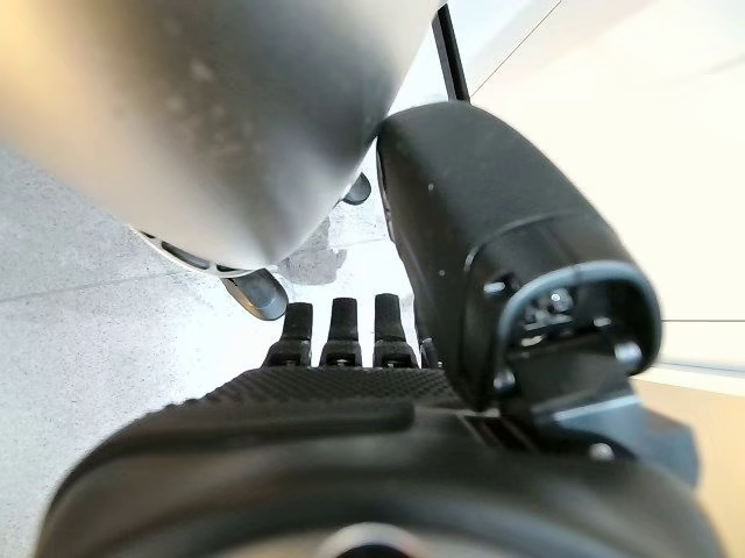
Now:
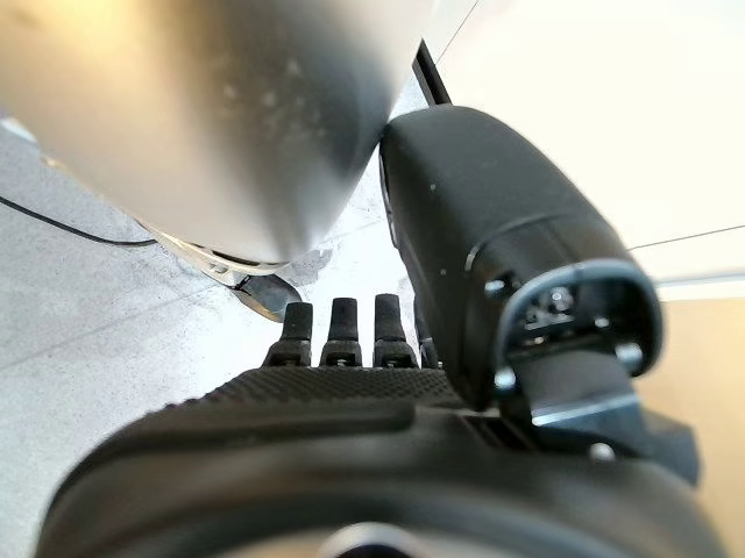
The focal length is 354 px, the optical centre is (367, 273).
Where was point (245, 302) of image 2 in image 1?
[230, 291]
